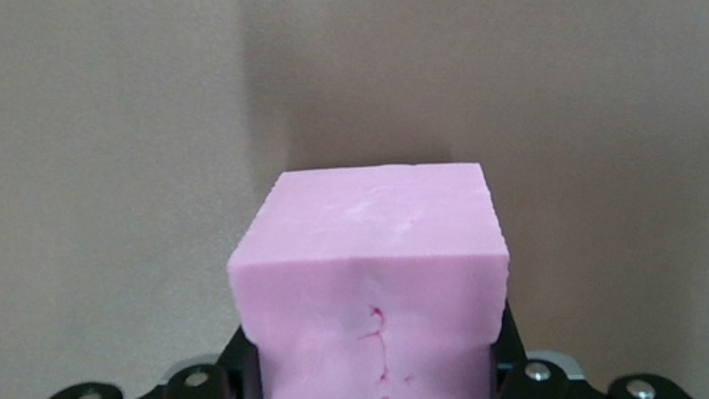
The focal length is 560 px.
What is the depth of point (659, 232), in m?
0.195
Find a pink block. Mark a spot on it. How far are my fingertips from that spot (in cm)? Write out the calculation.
Where the fingertips would meet: at (381, 319), depth ≈ 16.4 cm
Pink block: at (368, 272), depth ≈ 11.5 cm
Ahead = object depth - fingertip depth = 11.5 - 16.4 = -4.9 cm
Right of the fingertips ≈ 0.0 cm
Down from the fingertips ≈ -2.8 cm
Straight-line distance = sqrt(ahead^2 + right^2 + down^2) = sqrt((-4.9)^2 + 0.0^2 + (-2.8)^2) = 5.6 cm
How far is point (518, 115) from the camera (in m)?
0.182
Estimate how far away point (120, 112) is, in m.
0.171
